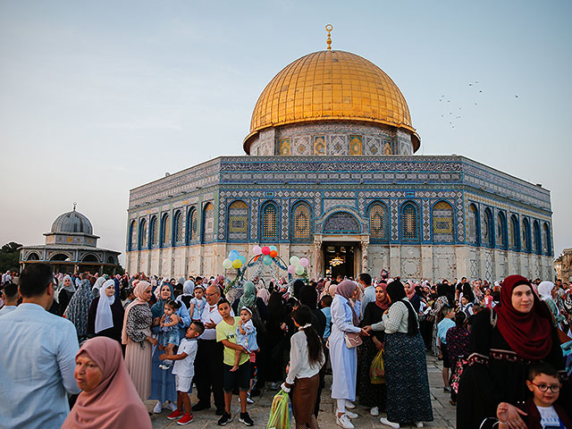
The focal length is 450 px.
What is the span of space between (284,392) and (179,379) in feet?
6.21

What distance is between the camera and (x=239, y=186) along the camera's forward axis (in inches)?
1005

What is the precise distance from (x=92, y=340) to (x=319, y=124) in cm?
2696

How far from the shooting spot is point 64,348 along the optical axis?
9.98ft

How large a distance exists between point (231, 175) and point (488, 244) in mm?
15532

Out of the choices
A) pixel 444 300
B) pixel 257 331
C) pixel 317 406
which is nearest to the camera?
pixel 317 406

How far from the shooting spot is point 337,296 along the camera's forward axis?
20.6 ft

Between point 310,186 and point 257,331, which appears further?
point 310,186

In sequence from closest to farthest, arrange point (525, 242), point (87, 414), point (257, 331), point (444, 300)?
point (87, 414) < point (257, 331) < point (444, 300) < point (525, 242)

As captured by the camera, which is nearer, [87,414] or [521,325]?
[87,414]

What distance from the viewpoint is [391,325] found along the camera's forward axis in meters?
5.73

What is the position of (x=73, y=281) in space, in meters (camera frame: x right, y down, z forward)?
(-7.98, 2.50, 16.95)

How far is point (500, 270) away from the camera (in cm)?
2680

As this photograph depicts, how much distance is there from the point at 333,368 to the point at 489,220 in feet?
77.7

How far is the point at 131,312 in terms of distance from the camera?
5902 millimetres

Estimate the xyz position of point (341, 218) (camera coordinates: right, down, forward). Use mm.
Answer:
(3078, 222, 24844)

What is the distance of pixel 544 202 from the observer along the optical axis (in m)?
32.0

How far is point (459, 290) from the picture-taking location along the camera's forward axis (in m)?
13.3

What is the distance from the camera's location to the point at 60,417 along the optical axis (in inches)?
122

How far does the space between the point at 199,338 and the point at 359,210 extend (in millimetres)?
19044

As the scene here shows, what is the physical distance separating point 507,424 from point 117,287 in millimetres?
11135

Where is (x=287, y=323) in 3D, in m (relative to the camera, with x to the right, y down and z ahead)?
(0.02, 1.80, 7.46)

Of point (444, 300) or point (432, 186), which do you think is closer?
point (444, 300)
